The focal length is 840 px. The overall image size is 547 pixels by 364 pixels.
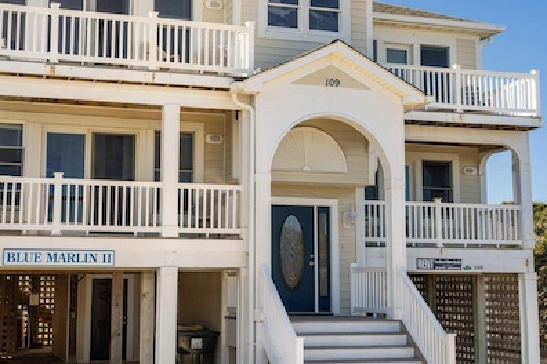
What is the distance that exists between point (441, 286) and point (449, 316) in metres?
0.79

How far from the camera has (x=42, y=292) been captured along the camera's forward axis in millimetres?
22347

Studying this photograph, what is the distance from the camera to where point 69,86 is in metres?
14.2

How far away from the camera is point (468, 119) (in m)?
17.6

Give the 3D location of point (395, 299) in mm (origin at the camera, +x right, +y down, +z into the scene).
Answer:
(2180, 2105, 15297)

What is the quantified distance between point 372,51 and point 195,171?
474 cm

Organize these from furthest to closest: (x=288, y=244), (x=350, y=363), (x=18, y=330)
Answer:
(x=18, y=330)
(x=288, y=244)
(x=350, y=363)

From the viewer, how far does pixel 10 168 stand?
52.2 feet

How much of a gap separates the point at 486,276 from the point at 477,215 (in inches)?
90.3

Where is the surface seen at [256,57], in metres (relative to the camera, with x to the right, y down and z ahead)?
(-0.34, -2.45, 16.44)

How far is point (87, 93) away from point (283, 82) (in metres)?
3.47

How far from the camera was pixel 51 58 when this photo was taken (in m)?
14.2

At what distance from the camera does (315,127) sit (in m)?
16.8

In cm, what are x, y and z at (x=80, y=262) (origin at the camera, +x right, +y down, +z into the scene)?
(-318, 133, 1391)

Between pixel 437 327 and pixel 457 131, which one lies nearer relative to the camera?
pixel 437 327

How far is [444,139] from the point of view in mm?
17836

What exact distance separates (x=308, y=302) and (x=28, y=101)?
21.8 ft

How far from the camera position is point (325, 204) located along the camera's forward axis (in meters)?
17.1

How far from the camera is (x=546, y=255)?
2293 centimetres

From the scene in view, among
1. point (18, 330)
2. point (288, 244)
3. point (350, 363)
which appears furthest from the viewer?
point (18, 330)

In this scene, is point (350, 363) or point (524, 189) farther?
point (524, 189)

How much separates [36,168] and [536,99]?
10409 mm

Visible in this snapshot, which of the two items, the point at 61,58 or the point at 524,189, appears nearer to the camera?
the point at 61,58
